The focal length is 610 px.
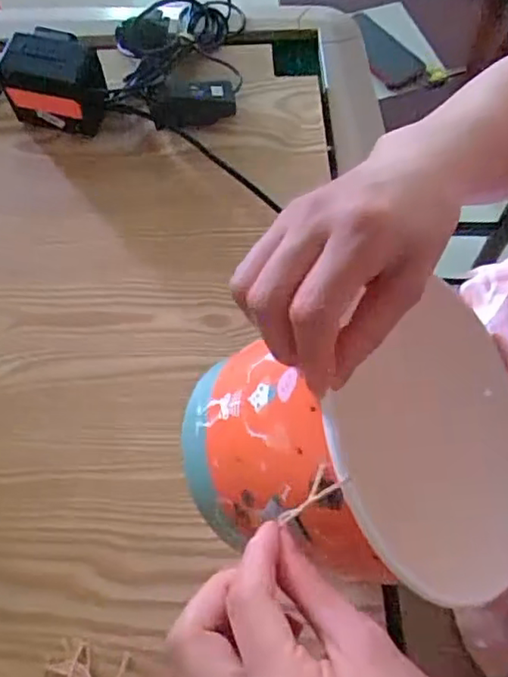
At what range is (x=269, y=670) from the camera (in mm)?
211

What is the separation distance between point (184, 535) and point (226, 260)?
209 mm

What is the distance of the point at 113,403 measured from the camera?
1.487ft

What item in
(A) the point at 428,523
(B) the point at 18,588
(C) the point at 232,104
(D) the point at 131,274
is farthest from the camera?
(C) the point at 232,104

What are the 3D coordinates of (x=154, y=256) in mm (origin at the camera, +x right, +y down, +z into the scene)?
(-82, -68, 492)

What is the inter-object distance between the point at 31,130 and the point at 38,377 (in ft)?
0.77

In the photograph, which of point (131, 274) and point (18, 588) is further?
point (131, 274)

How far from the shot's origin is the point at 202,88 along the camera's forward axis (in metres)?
0.52

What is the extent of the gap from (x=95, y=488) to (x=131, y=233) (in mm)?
204

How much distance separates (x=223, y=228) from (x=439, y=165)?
244mm

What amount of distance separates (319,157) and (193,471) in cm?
31.3

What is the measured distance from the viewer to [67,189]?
0.51m

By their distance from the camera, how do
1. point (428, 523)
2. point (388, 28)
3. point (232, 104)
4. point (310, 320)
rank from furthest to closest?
point (388, 28) → point (232, 104) → point (428, 523) → point (310, 320)

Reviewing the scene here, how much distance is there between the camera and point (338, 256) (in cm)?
23.1

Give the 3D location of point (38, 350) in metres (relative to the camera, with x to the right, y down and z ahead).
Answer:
(-0.168, 0.009, 0.464)

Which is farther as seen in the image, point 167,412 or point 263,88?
point 263,88

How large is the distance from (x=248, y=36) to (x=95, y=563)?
1.607ft

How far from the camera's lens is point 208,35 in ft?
1.81

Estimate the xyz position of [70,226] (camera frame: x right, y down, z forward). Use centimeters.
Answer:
(-15.7, -9.6, 50.2)

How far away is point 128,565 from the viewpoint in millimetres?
416

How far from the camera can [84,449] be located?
0.44 meters

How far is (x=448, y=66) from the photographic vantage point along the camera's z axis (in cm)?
101.8

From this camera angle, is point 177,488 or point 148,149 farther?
point 148,149
